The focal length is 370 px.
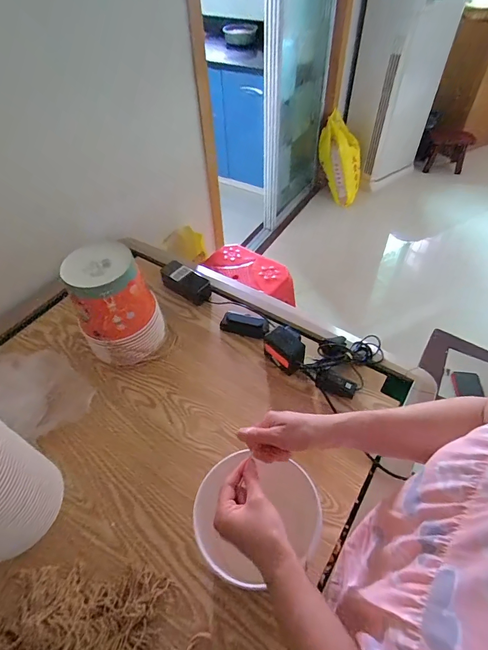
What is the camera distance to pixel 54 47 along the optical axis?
113.1 cm

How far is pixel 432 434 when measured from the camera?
43.1 cm

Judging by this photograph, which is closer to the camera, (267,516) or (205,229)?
(267,516)

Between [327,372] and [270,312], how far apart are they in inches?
8.49

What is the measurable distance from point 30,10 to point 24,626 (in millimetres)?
1505

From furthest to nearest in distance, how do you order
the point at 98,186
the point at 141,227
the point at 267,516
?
the point at 141,227 > the point at 98,186 > the point at 267,516

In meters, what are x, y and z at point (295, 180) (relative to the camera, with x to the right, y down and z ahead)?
(0.325, -0.915, 2.317)

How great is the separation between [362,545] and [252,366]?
0.394m

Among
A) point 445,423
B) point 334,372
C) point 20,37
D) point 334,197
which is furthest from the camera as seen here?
point 334,197

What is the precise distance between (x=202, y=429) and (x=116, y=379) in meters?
0.214

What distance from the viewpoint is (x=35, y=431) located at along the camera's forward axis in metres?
0.660

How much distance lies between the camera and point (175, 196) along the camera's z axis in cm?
155.8

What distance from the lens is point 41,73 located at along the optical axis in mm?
1194

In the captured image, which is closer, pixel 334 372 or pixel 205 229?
pixel 334 372

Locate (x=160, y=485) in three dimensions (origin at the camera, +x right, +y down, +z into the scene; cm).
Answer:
(-14.3, 27.4, 62.8)

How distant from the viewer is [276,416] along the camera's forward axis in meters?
0.461

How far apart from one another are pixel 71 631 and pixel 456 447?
51.3 centimetres

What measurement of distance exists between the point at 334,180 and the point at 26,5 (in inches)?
67.83

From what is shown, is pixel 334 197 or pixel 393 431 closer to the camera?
pixel 393 431

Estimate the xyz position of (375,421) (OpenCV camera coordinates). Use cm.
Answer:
(15.9, 11.7, 44.5)

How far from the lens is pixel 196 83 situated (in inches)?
49.16

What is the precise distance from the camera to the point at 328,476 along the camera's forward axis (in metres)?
0.617

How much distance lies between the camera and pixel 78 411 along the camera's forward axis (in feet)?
2.267
